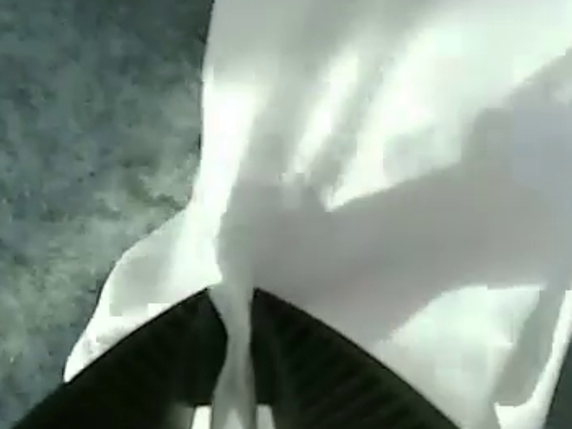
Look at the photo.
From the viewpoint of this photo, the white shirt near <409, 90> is 15 cm away.
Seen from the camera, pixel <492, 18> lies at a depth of 14 cm.
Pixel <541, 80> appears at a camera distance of 15 cm.
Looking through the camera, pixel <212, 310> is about 13 cm away.
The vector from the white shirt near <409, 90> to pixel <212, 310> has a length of 6 cm.
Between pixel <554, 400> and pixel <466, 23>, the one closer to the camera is pixel <466, 23>.
